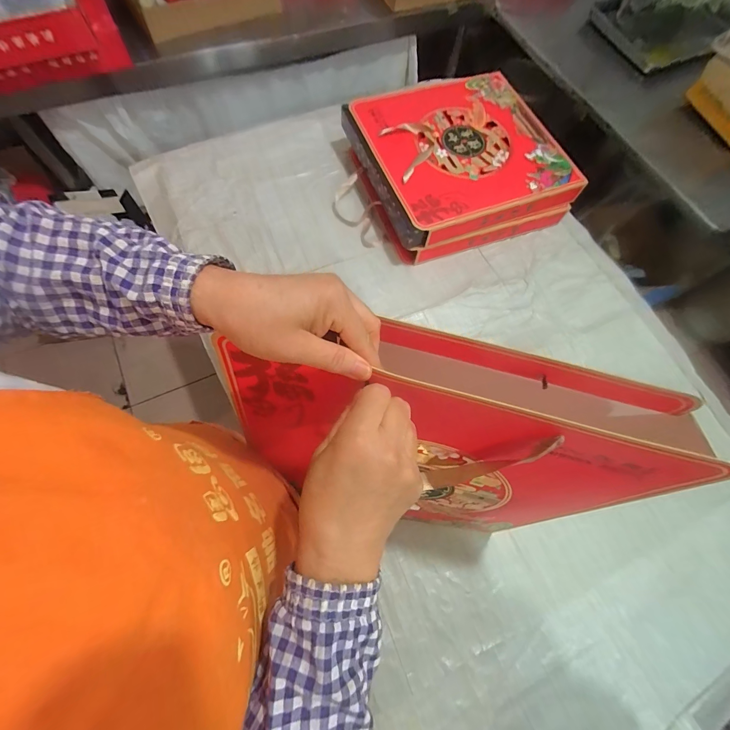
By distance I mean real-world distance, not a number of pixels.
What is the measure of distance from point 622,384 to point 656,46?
183.5 cm

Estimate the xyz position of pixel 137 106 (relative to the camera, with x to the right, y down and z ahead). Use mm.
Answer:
(-736, -838, 1103)

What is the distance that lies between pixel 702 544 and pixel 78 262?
1041mm

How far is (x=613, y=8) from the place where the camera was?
1.25m

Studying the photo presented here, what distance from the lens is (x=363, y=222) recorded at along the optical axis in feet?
2.89

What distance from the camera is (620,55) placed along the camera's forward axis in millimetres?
1251

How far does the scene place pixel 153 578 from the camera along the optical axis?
0.17 m

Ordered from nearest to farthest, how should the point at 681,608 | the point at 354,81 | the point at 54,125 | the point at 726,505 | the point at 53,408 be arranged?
the point at 53,408, the point at 681,608, the point at 726,505, the point at 54,125, the point at 354,81

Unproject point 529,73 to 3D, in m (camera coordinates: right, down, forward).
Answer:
(0.735, -1.301, 1.524)

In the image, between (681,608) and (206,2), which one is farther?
(206,2)

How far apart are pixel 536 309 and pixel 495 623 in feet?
2.11

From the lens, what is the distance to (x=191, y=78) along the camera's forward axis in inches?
43.63

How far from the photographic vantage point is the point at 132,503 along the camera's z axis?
0.611 ft

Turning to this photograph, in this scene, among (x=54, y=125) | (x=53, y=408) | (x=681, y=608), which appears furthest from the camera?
(x=54, y=125)

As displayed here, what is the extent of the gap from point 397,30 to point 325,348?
5.315 feet

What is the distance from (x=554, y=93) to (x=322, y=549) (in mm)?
2124

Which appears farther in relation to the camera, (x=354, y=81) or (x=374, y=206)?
(x=354, y=81)

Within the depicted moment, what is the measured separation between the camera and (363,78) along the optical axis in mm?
1386

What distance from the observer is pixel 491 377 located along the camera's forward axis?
329 millimetres

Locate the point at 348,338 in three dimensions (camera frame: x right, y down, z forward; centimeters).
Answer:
(-1.2, -1.9, 24.5)

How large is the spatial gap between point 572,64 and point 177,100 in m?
1.50

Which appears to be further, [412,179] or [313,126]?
[313,126]

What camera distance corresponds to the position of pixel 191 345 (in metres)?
1.30
